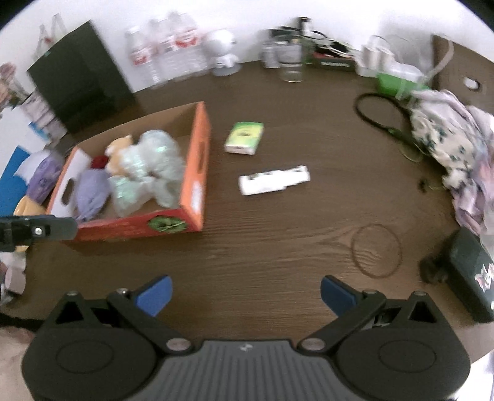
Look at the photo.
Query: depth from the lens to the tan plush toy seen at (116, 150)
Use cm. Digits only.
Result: 36.8
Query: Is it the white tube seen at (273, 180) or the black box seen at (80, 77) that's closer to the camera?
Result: white tube
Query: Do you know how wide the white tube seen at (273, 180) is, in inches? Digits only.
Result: 1.2
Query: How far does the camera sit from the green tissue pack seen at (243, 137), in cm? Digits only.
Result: 37.2
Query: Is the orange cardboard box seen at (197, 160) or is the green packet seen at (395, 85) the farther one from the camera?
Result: green packet
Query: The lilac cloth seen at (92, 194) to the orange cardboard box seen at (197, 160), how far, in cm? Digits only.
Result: 23.9
